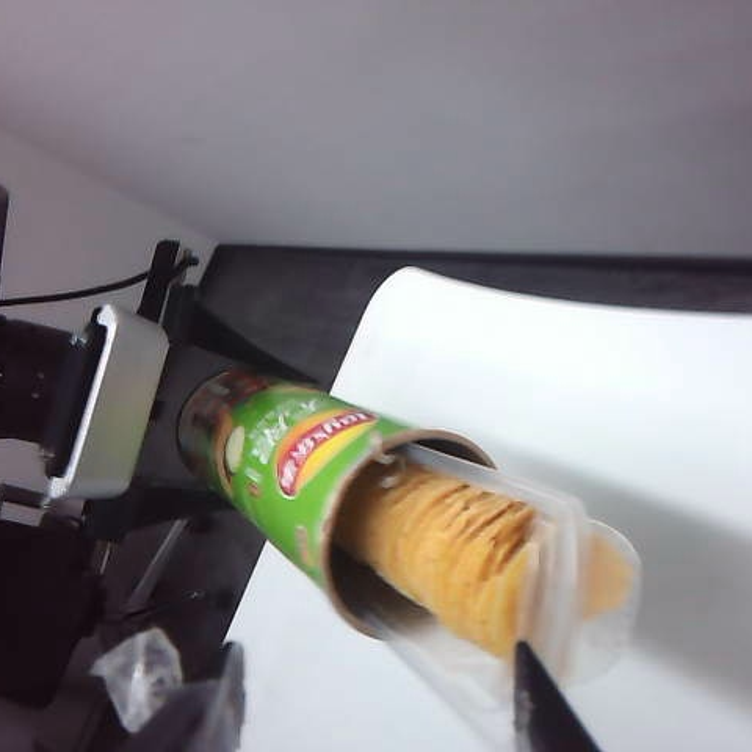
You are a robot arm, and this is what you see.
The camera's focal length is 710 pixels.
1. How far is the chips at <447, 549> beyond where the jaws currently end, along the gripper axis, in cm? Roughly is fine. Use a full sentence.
The forward distance from the fingertips along the approach axis to the chips at <447, 549> is 8 centimeters.
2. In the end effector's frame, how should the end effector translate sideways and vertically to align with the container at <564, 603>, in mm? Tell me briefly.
Shift 39 millimeters to the right and 64 millimeters down.
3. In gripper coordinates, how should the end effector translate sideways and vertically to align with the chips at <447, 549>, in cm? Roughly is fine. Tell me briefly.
It's 1 centimeter to the right and 7 centimeters down.
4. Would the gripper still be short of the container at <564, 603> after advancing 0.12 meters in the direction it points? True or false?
False
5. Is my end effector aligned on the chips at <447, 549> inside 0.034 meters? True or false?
False
